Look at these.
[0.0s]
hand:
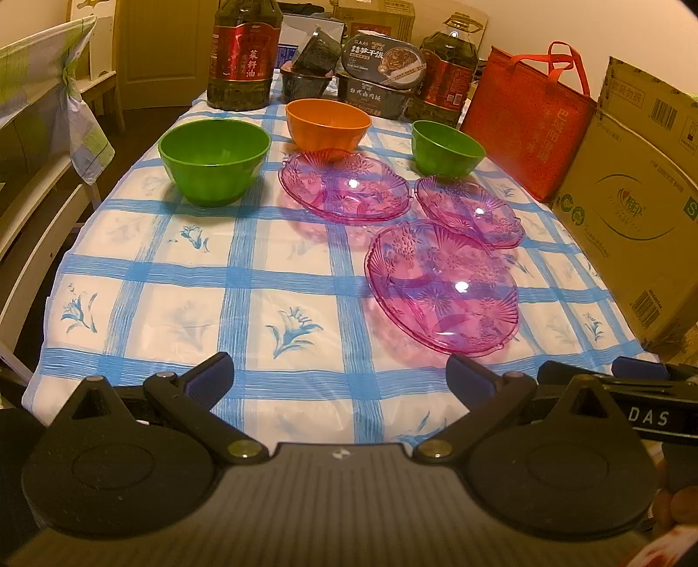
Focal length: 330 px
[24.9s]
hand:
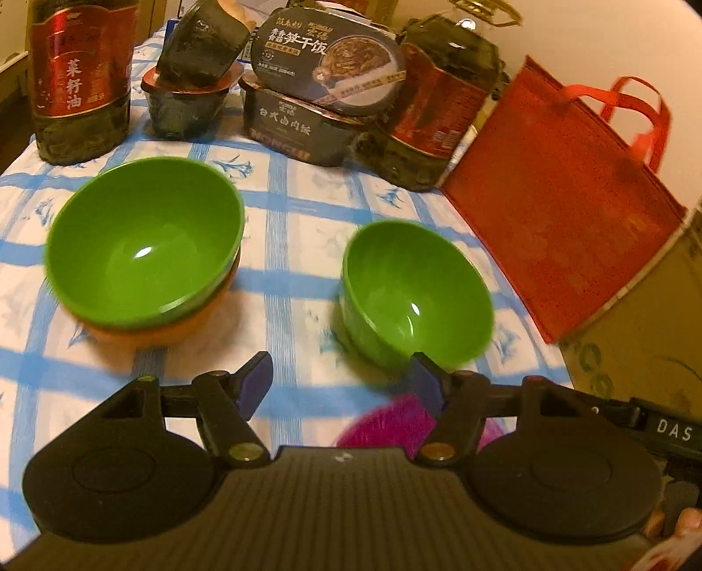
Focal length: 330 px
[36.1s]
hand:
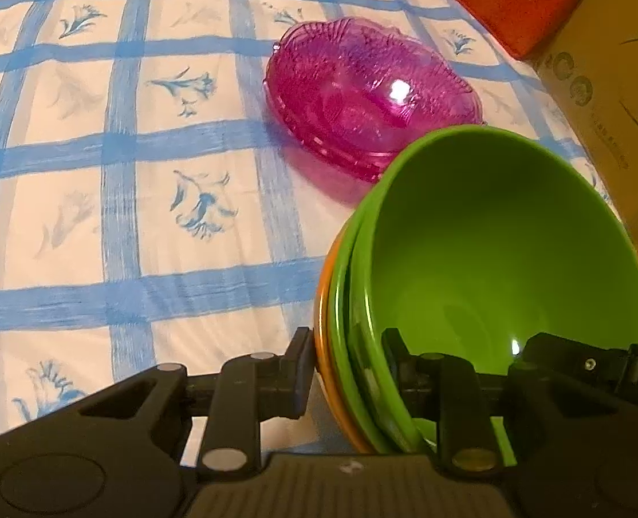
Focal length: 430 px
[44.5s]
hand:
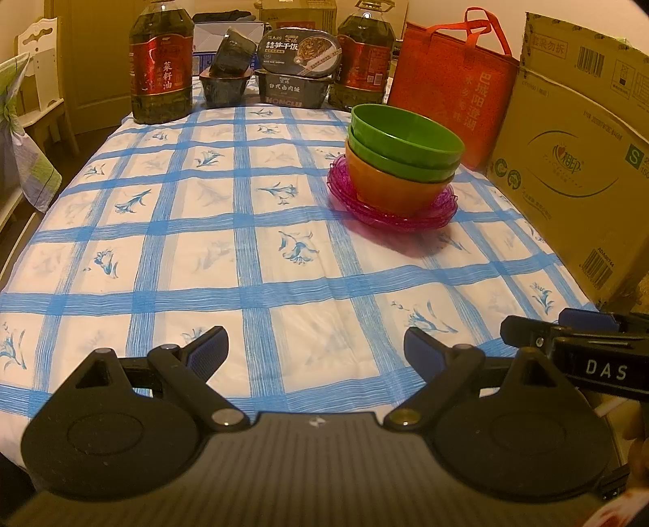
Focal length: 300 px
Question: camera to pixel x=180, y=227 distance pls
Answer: ~0.34 m

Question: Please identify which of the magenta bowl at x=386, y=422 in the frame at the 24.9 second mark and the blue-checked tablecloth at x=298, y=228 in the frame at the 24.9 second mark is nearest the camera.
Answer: the magenta bowl

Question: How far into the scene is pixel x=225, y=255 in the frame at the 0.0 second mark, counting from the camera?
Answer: ~0.34 m

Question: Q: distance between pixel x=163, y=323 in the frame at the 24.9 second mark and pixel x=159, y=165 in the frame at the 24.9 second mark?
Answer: ~0.14 m

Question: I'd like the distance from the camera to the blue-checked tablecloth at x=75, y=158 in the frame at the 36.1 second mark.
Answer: ~0.27 m

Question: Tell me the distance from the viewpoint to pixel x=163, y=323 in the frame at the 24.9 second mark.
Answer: ~0.17 m

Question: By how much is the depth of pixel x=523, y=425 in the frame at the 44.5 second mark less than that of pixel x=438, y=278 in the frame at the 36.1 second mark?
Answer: 0.14 m

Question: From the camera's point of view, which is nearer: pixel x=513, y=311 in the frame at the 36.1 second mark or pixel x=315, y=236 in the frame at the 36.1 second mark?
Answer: pixel x=513, y=311 in the frame at the 36.1 second mark

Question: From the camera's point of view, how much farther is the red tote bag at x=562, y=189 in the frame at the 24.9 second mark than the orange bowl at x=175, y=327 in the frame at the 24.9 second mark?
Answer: ~0.17 m

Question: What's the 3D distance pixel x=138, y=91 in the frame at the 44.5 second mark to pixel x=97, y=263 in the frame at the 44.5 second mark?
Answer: ~0.47 m

